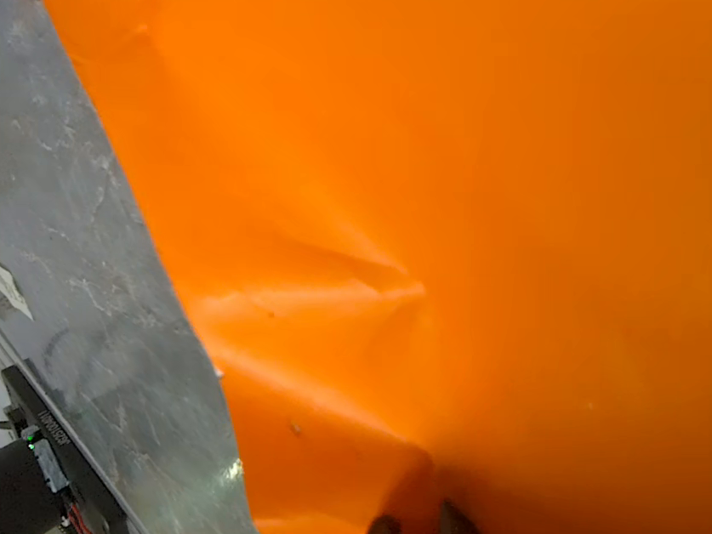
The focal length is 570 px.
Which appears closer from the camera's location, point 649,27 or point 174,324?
point 649,27

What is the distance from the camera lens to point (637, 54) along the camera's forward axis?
4.6cm

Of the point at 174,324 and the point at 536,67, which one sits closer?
the point at 536,67

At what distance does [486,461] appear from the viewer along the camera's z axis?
0.285ft

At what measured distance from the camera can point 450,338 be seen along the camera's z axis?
0.081 metres

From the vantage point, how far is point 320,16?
0.215ft

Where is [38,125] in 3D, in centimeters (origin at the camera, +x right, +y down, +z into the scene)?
(-10.8, -4.7, 20.9)

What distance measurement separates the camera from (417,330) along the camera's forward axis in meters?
0.085

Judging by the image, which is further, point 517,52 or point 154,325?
point 154,325

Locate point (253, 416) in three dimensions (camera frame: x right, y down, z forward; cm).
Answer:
(-1.9, 2.6, 11.6)

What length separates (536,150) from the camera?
5.5cm

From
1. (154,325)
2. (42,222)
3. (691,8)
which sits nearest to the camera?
(691,8)

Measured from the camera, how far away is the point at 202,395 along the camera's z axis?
0.577 feet

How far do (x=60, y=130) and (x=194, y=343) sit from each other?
81 mm

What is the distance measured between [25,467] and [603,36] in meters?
0.455

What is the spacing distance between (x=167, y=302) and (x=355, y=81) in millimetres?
114

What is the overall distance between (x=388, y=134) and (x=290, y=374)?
0.174 feet

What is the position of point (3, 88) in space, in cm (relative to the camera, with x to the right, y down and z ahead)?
(-13.3, -6.5, 23.2)

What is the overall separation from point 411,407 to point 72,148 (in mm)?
142

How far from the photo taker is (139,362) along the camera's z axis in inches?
8.72

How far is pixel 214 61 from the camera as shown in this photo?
7.9 cm

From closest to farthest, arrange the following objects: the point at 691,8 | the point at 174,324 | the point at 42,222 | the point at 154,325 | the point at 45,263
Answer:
the point at 691,8 → the point at 174,324 → the point at 154,325 → the point at 42,222 → the point at 45,263

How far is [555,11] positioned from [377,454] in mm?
75
